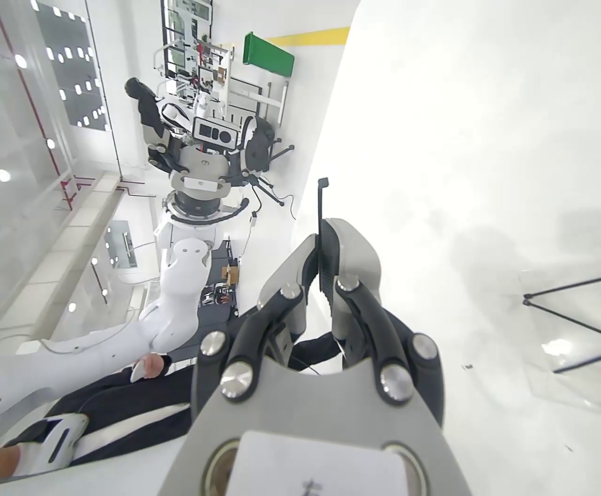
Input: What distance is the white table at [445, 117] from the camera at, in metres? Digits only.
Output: 0.249
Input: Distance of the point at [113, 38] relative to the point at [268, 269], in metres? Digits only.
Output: 5.807
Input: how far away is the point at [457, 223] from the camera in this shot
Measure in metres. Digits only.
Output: 0.234
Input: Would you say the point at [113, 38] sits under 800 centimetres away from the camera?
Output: yes
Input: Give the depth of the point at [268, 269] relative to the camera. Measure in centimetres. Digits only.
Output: 290.8
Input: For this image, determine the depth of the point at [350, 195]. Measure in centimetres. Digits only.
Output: 39.1
